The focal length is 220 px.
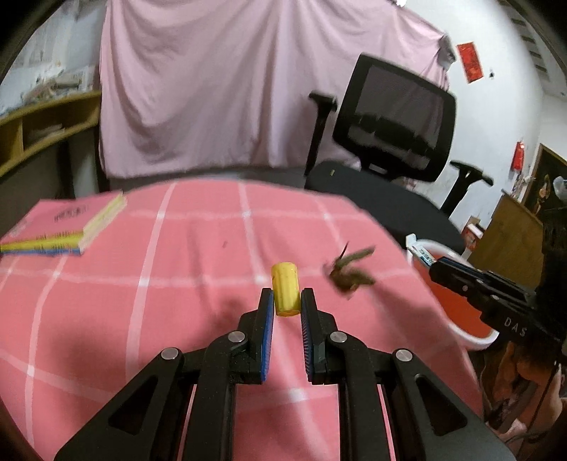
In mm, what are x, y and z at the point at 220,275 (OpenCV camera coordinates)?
(-55, 31, 181)

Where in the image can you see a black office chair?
(393, 142)

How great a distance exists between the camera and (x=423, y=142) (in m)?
0.656

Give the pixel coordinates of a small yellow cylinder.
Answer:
[284, 291]

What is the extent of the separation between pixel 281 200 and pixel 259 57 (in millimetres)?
808

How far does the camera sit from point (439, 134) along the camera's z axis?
24.09 inches

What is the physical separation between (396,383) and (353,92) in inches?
33.93

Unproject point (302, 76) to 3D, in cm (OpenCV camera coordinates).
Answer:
(7.7, -71.9, 76.3)

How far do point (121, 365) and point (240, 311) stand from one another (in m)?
0.100

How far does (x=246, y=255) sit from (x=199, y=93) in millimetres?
876

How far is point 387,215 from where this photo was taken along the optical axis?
47.7 cm

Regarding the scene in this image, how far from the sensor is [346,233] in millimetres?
272

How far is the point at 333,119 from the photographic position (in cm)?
84.0

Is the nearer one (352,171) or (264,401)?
(264,401)

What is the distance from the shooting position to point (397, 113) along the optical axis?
0.649 meters

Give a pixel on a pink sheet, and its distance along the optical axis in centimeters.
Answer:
[230, 89], 74.3 centimeters

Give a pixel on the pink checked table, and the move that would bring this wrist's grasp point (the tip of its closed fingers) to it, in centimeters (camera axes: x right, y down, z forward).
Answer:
[142, 277], offset (-12.3, -0.2, 2.7)

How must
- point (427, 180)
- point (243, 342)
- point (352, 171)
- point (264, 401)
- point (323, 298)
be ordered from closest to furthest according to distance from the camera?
1. point (243, 342)
2. point (264, 401)
3. point (323, 298)
4. point (352, 171)
5. point (427, 180)

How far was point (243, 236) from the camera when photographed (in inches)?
9.08

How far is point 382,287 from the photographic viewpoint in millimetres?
210

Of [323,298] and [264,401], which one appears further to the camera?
[323,298]
